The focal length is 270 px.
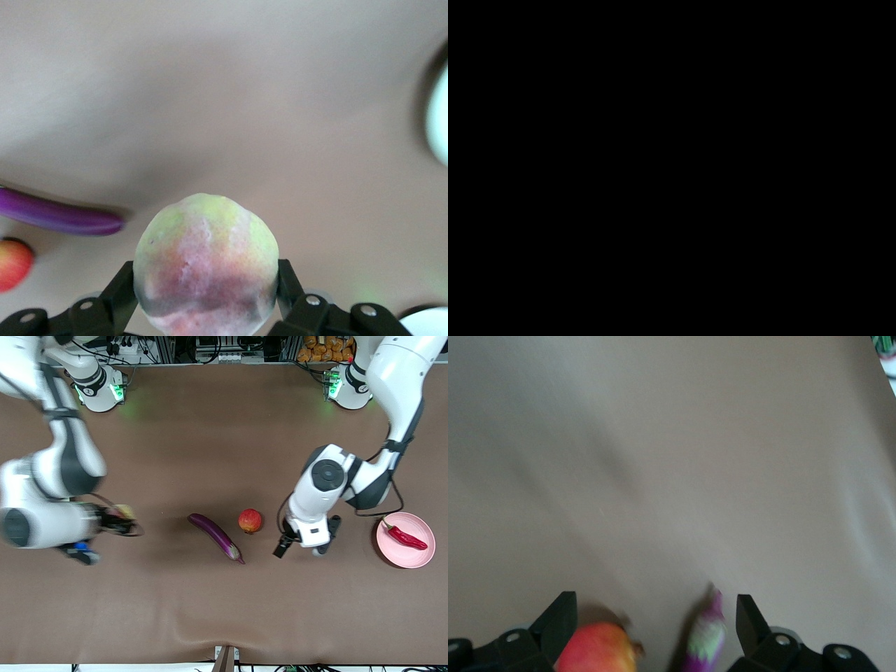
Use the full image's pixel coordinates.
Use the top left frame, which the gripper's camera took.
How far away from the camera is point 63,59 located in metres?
0.31

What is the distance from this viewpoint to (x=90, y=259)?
46.6 cm

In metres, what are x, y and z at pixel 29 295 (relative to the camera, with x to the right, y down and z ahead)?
(-0.369, 0.239, 0.506)

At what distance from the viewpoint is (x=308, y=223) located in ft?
1.45

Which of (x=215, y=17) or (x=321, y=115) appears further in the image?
(x=321, y=115)

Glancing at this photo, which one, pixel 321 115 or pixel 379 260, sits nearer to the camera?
pixel 321 115

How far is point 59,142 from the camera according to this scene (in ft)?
1.18

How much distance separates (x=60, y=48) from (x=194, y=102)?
0.16 metres

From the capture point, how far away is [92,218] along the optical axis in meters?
0.39

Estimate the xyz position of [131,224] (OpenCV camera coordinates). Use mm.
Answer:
(-150, 88, 432)

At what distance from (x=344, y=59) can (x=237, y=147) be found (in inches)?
6.64

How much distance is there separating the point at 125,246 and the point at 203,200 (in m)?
0.37

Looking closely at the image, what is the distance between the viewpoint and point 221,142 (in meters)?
0.37

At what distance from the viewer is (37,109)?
0.34 metres

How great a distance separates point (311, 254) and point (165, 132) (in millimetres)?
326

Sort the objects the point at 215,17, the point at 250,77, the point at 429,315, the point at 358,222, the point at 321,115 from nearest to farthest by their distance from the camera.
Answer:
the point at 215,17
the point at 250,77
the point at 321,115
the point at 358,222
the point at 429,315

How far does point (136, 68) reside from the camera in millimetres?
319
